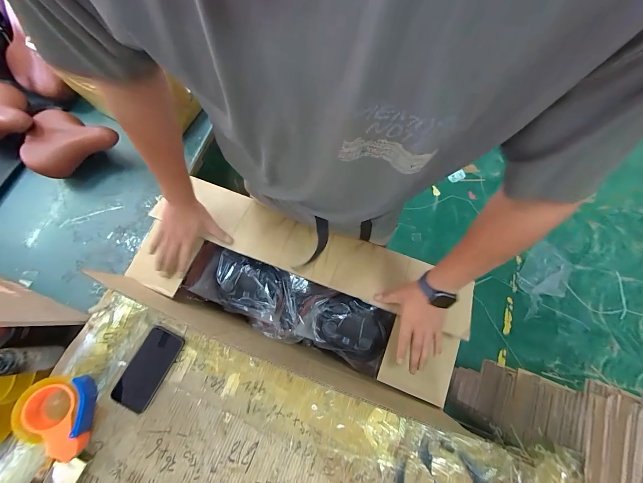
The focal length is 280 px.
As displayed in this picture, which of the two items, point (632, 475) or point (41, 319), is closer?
point (632, 475)

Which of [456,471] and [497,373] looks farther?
[497,373]

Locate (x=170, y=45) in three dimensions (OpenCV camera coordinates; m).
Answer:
(-0.116, -0.150, 0.214)

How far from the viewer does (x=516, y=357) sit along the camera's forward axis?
1.310 meters

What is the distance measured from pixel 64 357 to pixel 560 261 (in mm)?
1983

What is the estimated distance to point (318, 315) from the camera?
0.707 metres

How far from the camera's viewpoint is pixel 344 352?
67.9 cm

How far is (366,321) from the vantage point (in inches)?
26.24

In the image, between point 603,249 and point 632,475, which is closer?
point 632,475

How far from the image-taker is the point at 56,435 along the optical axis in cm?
50.5

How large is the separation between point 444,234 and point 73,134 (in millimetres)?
1506

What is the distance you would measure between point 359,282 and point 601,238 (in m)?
1.634

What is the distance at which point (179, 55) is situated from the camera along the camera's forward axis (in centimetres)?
22.0

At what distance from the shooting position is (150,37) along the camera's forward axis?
214mm

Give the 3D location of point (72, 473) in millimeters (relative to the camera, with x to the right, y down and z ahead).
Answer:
(-475, 442, 530)

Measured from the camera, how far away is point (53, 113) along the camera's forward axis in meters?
0.756

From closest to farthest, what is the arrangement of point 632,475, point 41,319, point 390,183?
point 390,183 < point 632,475 < point 41,319

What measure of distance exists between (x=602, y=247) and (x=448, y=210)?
80.9cm

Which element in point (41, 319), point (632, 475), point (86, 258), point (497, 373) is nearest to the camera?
point (632, 475)

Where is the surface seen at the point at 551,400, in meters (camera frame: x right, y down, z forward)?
(0.582, 0.401, 0.702)

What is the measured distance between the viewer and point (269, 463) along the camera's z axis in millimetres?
563

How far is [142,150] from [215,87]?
0.305 metres

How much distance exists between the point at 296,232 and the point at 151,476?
577mm
